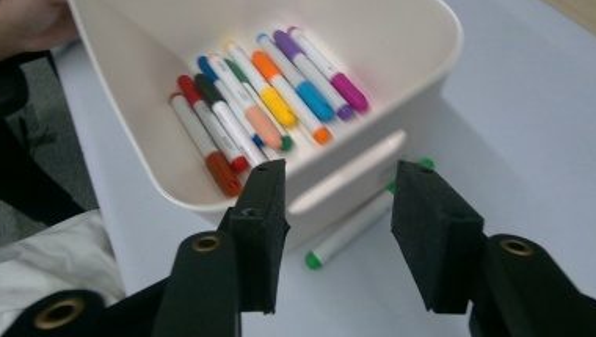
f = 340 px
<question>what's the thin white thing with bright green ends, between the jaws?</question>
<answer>a marker</answer>
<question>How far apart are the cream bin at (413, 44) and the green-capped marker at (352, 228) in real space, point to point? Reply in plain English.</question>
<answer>~14.4cm</answer>
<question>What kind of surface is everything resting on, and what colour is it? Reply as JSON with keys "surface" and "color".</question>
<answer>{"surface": "table", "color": "white"}</answer>
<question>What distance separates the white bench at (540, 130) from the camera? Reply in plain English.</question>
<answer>I'd estimate 29.6cm.</answer>
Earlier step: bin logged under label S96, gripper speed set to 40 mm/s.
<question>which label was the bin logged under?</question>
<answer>S96</answer>
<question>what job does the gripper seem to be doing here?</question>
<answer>putting markers in a bin</answer>
